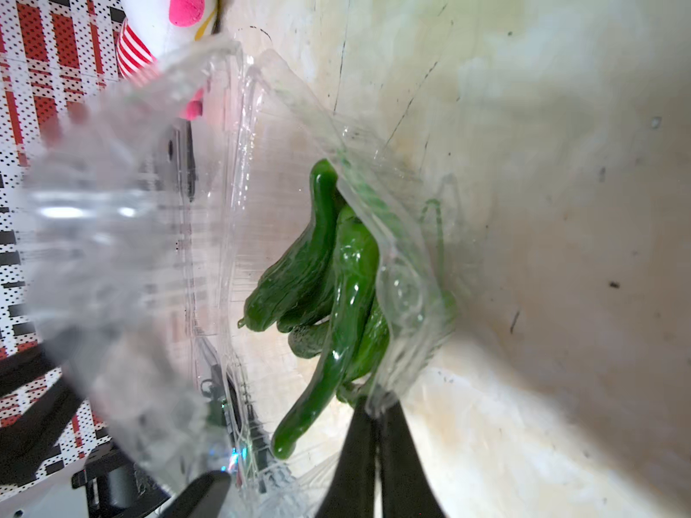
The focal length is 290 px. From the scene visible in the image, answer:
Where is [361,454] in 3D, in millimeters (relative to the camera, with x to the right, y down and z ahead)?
(4, 43, 70)

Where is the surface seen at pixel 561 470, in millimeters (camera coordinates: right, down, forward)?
(75, 69, 95)

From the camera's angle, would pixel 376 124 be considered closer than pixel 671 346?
No

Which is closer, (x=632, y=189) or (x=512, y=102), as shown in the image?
(x=632, y=189)

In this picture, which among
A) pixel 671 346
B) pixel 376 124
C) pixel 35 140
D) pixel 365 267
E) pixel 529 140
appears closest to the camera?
pixel 671 346

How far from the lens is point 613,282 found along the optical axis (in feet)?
0.254

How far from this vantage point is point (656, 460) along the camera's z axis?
2.92 inches

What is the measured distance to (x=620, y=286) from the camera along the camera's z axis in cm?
7.6

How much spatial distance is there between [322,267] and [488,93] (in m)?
0.101

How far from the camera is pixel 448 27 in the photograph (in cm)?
11.0

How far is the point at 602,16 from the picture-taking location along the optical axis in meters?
0.073

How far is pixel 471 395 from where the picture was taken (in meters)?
0.121

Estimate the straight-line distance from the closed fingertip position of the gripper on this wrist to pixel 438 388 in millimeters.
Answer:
53

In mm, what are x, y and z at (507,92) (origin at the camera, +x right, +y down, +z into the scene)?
(57, -54, 95)

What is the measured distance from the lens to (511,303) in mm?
102

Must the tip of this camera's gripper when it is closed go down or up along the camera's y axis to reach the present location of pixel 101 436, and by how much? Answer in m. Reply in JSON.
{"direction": "down", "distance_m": 0.275}

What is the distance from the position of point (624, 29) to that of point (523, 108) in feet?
0.093

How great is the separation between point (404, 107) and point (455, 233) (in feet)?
0.198

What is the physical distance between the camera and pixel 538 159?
0.090 metres

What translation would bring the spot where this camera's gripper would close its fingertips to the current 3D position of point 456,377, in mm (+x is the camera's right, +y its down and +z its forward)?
(40, 0, 31)

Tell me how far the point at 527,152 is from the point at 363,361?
3.84 inches

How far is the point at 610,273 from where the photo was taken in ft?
0.256

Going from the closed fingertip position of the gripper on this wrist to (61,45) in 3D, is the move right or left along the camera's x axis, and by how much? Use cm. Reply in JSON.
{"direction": "left", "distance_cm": 45.0}

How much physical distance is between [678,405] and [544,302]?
0.128 feet

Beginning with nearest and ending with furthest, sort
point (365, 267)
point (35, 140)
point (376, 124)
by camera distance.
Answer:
point (365, 267), point (376, 124), point (35, 140)

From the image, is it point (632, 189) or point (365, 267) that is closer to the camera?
point (632, 189)
